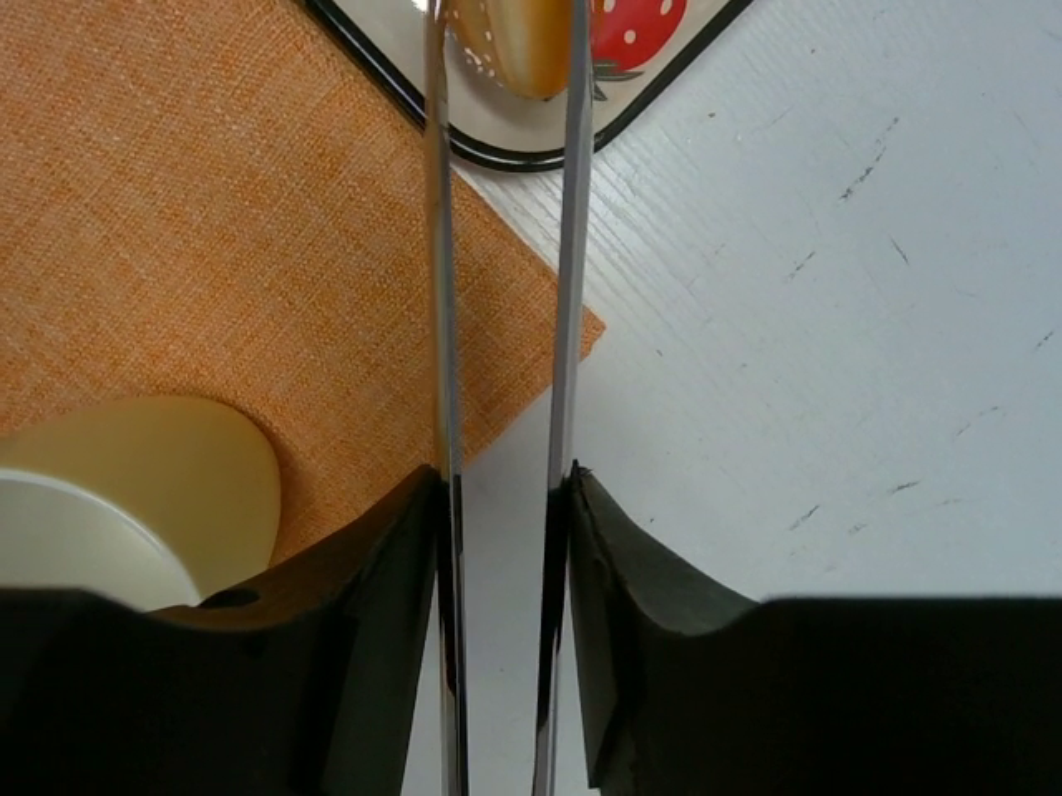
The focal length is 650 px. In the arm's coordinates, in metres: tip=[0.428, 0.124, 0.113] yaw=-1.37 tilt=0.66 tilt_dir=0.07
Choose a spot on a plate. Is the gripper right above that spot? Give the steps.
Plate: pixel (503, 131)
Spot straight below the gripper: (490, 403)
Offset right in the picture ~ 0.005 m
Offset up in the picture ~ 0.090 m
Picture right, in the arm's axes = (cos(yaw), sin(yaw)) = (cos(-1.37), sin(-1.37)) = (0.199, -0.980)
Picture up, in the arm's axes = (-sin(yaw), cos(yaw)) = (0.980, 0.199)
Move = offset right * picture right + offset up * picture up = 0.005 * (0.199, -0.980) + 0.090 * (0.980, 0.199) = (0.089, 0.013) m
Goal = tip + move = (0.428, 0.124) + (0.089, 0.013) = (0.517, 0.137) m
Length of the move = sqrt(0.089**2 + 0.013**2) = 0.090 m
Lined up (within 0.02 m)? 0.090 >= 0.02, so no
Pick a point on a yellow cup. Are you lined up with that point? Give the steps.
Yellow cup: pixel (141, 501)
Spot straight below the gripper: (490, 403)
Offset right in the picture ~ -0.079 m
Offset up in the picture ~ -0.001 m
Picture right, in the arm's axes = (cos(yaw), sin(yaw)) = (cos(-1.37), sin(-1.37)) = (0.199, -0.980)
Picture up, in the arm's axes = (-sin(yaw), cos(yaw)) = (0.980, 0.199)
Move = offset right * picture right + offset up * picture up = -0.079 * (0.199, -0.980) + (-0.001) * (0.980, 0.199) = (-0.017, 0.077) m
Goal = tip + move = (0.428, 0.124) + (-0.017, 0.077) = (0.411, 0.201) m
Length of the move = sqrt((-0.017)**2 + 0.077**2) = 0.079 m
Lined up (within 0.02 m)? 0.079 >= 0.02, so no
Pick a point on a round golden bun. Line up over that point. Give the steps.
Round golden bun: pixel (515, 40)
Spot straight below the gripper: (490, 403)
Offset right in the picture ~ 0.007 m
Offset up in the picture ~ 0.108 m
Picture right, in the arm's axes = (cos(yaw), sin(yaw)) = (cos(-1.37), sin(-1.37)) = (0.199, -0.980)
Picture up, in the arm's axes = (-sin(yaw), cos(yaw)) = (0.980, 0.199)
Move = offset right * picture right + offset up * picture up = 0.007 * (0.199, -0.980) + 0.108 * (0.980, 0.199) = (0.107, 0.015) m
Goal = tip + move = (0.428, 0.124) + (0.107, 0.015) = (0.535, 0.139) m
Length of the move = sqrt(0.107**2 + 0.015**2) = 0.108 m
Lined up before moving (within 0.02 m)? 0.108 >= 0.02, so no
